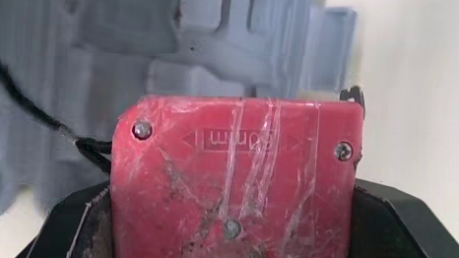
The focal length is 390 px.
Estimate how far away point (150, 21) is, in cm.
18.1
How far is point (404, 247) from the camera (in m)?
0.067
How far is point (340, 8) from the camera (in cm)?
19.7
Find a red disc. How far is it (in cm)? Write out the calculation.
Position in the image: (233, 188)
Opposite edges: (114, 214), (349, 223)
Span in pixels = sqrt((349 - 114)**2 + (223 - 214)**2) = 235 px
Actual span ~ 5.4 cm
Depth = focal length * actual span / span in pixels = 390 * 5.4 / 235 = 9.0 cm
